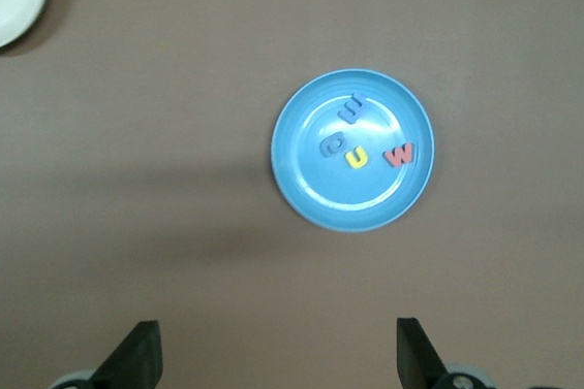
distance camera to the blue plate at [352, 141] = 50.0cm
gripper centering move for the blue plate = Right by 7.2cm; up by 6.7cm
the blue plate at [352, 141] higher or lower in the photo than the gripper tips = Higher
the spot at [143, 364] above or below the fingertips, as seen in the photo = Below
